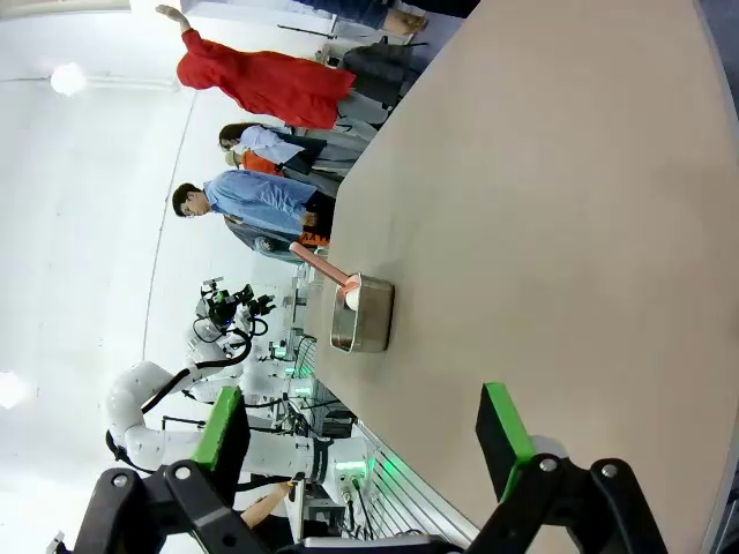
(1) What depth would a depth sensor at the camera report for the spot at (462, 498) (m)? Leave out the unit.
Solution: 0.35
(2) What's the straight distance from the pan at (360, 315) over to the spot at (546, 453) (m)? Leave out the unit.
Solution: 0.50
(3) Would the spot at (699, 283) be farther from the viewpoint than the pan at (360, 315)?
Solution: No
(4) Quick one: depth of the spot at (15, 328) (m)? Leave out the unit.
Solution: 3.78
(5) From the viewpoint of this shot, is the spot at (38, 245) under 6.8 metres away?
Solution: Yes
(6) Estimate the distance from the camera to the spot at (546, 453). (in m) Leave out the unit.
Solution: 0.10
